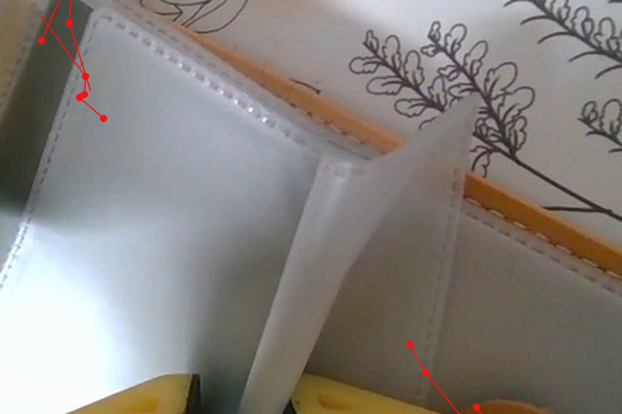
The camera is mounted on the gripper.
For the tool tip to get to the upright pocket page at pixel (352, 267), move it 1.5cm to the right, 2.6cm up and 0.2cm back.
